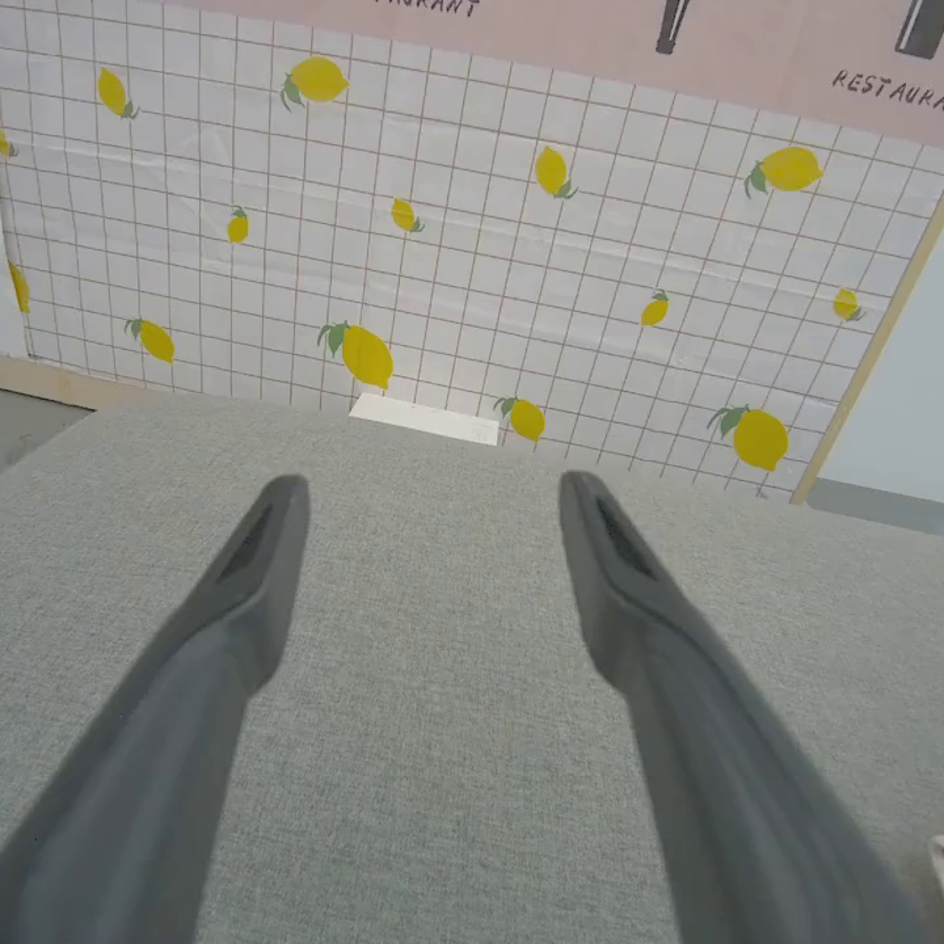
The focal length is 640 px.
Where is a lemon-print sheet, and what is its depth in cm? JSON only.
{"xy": [586, 257], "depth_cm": 85.7}
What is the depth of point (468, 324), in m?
0.926
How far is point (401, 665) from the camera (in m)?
0.268
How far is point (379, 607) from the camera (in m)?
0.296
